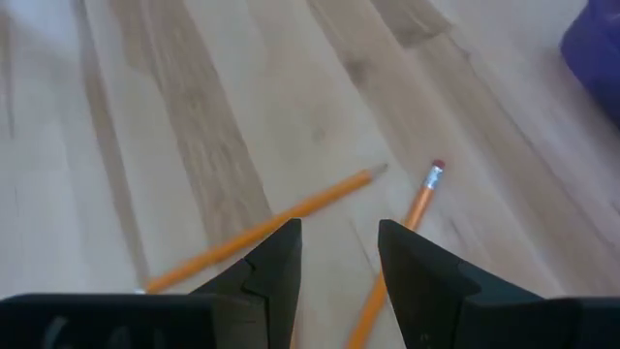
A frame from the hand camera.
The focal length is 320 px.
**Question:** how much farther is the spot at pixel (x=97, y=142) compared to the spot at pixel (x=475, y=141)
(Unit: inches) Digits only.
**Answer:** 1.6

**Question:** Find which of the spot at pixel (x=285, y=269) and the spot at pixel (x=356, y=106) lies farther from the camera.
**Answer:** spot at pixel (x=356, y=106)

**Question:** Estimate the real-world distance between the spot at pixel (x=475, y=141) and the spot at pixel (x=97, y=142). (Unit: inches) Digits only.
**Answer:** 10.6

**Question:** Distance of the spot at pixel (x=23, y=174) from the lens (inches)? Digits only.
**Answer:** 9.4

